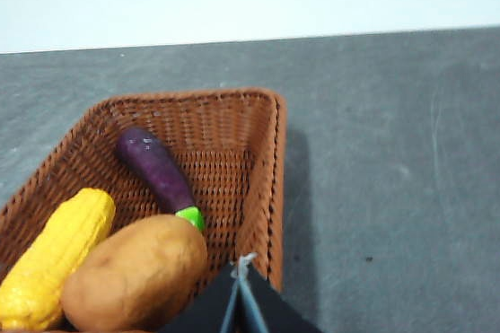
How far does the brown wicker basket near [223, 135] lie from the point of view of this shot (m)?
0.411 m.
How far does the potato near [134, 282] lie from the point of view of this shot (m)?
0.219 m.
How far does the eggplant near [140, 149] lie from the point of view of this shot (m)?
0.351 m.
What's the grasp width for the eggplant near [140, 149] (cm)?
2.8 cm.
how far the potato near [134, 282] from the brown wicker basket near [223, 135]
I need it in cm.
22.3 cm.
